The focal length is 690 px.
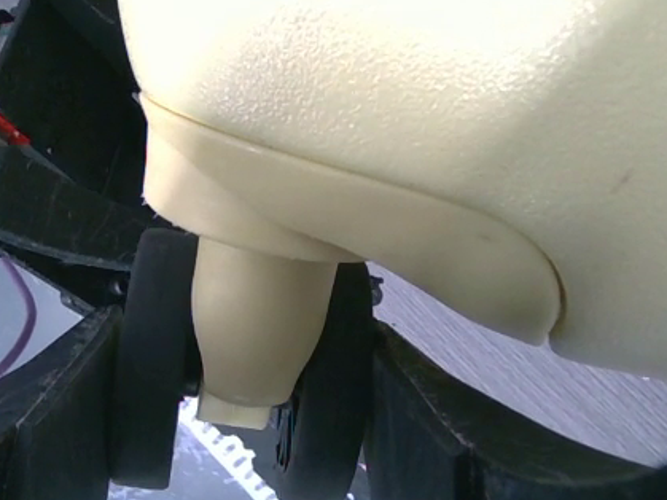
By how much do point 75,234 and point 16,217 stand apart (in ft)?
0.054

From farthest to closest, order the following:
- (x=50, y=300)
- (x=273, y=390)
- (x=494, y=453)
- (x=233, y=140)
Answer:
(x=50, y=300)
(x=273, y=390)
(x=233, y=140)
(x=494, y=453)

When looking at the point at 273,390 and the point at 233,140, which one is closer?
the point at 233,140

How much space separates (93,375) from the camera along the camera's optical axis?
0.111 metres

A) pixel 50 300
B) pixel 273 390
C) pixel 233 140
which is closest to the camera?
pixel 233 140

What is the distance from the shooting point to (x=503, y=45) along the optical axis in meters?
0.079

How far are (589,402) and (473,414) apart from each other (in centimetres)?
30.0

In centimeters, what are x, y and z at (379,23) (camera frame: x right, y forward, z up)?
(0.5, 8.1, 2.7)

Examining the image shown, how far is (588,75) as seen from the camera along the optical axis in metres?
0.078

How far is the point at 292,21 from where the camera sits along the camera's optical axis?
8.4cm

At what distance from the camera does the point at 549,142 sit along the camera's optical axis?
0.274 feet

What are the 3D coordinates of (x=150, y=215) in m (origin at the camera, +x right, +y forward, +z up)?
(-0.053, 0.192, 0.010)

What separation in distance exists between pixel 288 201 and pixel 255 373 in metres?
0.036

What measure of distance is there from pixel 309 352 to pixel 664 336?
5.6 cm

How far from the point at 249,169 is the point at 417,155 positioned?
0.079 ft

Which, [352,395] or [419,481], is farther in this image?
[352,395]

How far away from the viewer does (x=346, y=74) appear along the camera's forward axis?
3.39 inches

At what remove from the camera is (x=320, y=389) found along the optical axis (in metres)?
0.125

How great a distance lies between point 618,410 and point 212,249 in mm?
305

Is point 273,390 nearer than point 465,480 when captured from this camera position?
No

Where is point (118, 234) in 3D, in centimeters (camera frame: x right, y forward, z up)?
(-6.0, 18.6, 0.4)

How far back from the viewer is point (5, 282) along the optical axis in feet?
1.725

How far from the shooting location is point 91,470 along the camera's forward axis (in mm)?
112
